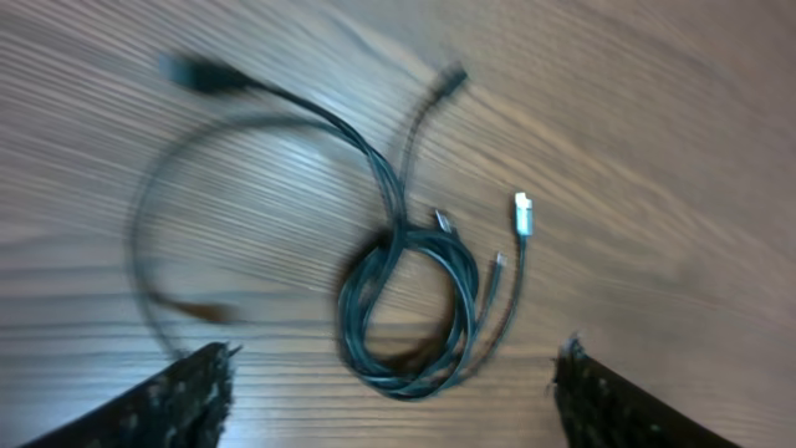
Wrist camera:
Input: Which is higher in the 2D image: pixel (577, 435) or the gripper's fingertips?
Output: The gripper's fingertips.
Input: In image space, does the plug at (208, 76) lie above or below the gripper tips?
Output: Above.
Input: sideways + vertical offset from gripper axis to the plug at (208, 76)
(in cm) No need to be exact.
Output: Left: 10 centimeters; up: 5 centimeters.
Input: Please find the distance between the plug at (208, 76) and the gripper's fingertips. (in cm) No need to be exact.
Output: ~19 centimeters.
